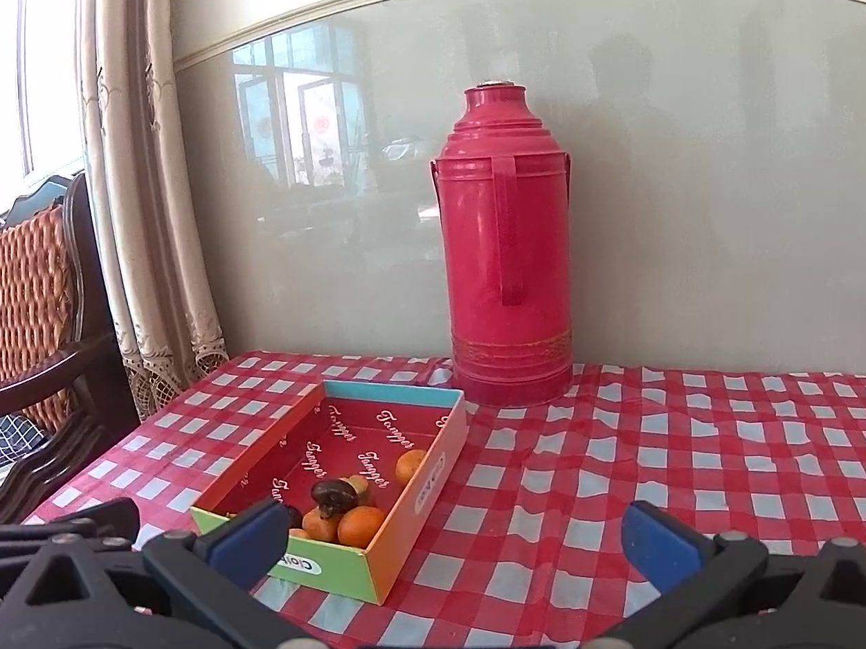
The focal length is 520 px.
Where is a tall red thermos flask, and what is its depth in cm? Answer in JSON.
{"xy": [502, 171], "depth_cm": 44.9}
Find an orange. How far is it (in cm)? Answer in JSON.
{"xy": [359, 524], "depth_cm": 37.5}
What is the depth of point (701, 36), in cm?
47.2
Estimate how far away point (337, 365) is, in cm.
74.5
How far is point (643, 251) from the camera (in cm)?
61.8
